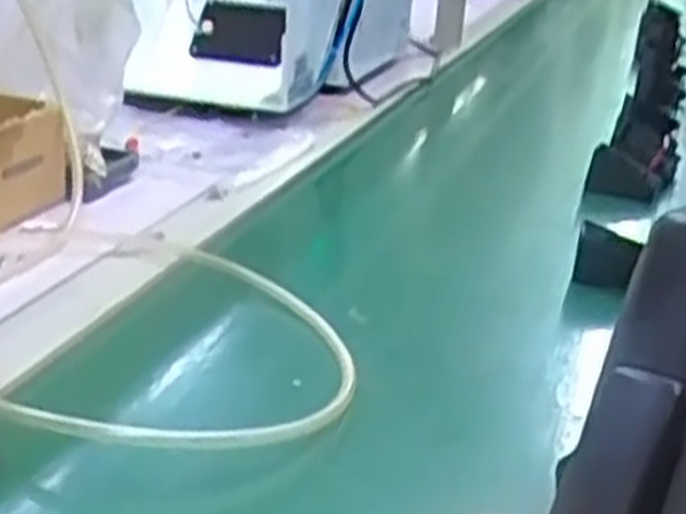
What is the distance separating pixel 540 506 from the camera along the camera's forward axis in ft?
1.86

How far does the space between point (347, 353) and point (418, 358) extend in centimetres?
4.7

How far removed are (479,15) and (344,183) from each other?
79.6 centimetres

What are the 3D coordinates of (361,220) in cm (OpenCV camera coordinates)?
(1.9, -3.8, 112.0)

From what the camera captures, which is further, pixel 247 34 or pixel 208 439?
pixel 247 34

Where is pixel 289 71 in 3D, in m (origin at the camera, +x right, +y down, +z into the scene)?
(-0.056, -0.192, 1.099)

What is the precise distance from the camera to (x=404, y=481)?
0.55m

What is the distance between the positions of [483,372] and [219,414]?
16.4cm

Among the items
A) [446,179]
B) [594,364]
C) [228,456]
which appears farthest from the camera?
[446,179]

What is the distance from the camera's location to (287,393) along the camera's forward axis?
0.62 m

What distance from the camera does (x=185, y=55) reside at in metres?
1.24

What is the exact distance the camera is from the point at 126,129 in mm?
1018

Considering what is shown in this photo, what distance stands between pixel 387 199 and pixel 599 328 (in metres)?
0.43

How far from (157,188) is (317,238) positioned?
0.25 meters

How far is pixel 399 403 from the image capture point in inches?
23.91

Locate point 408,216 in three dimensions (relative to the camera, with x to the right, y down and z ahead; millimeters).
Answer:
(71, -43, 1154)

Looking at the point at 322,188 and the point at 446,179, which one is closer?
the point at 322,188

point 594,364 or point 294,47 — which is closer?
point 594,364

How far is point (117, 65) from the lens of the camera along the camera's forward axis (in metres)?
0.94

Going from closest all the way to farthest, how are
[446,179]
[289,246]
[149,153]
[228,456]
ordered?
[228,456] < [149,153] < [289,246] < [446,179]

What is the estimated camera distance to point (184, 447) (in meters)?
0.50

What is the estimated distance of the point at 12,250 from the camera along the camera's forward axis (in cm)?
75.6

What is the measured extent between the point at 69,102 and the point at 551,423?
50.2 centimetres
